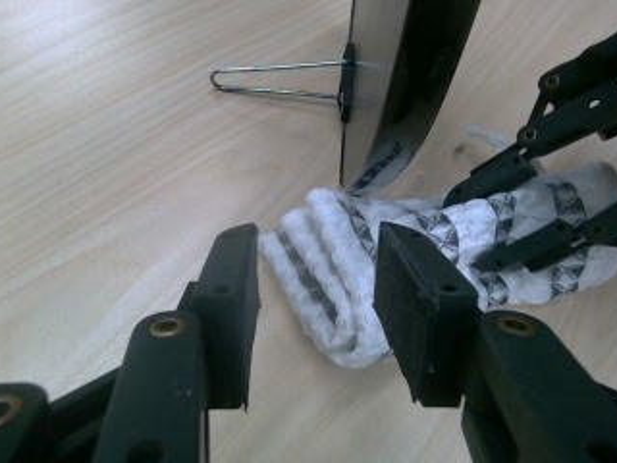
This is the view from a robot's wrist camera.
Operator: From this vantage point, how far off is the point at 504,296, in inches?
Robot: About 7.7in.
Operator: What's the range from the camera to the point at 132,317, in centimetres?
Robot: About 16.2cm.
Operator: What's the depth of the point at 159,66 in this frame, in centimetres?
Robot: About 22.0cm.
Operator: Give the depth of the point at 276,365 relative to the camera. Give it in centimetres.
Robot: About 16.8cm.
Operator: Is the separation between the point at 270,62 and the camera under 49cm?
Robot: Yes.
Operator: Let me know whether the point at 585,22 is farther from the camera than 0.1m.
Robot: Yes.
